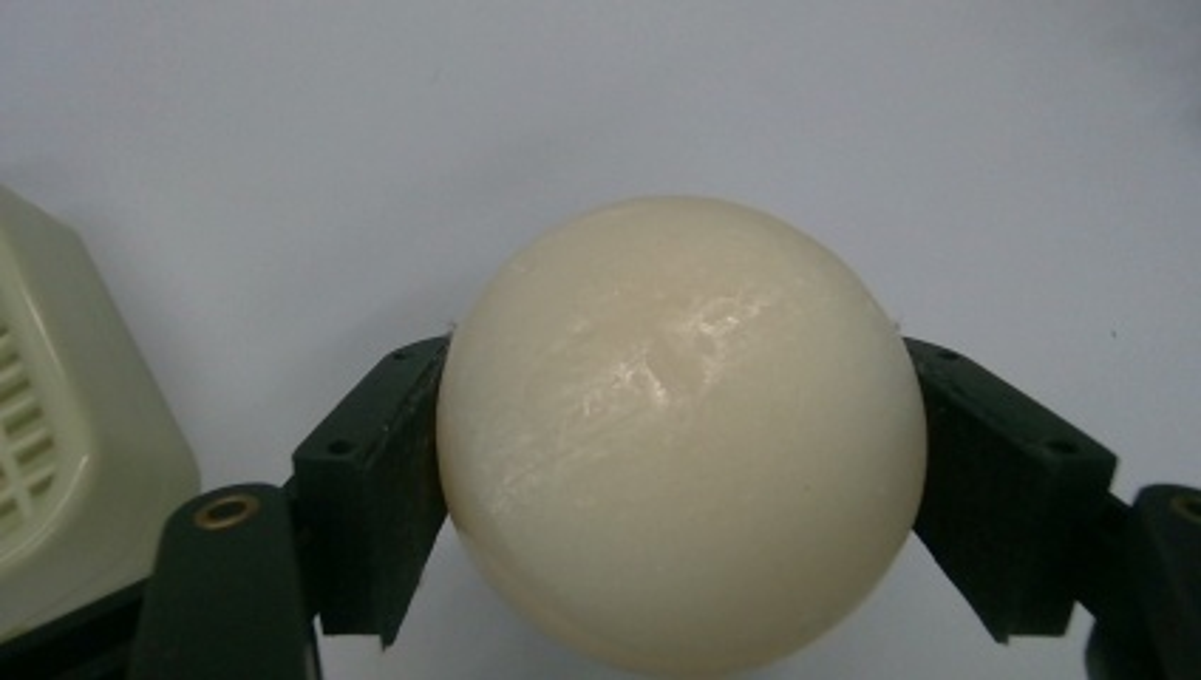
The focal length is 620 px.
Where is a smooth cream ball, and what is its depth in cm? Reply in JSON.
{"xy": [681, 417], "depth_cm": 7.0}
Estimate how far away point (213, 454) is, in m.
0.154
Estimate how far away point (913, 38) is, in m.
0.217
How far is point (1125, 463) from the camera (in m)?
0.153
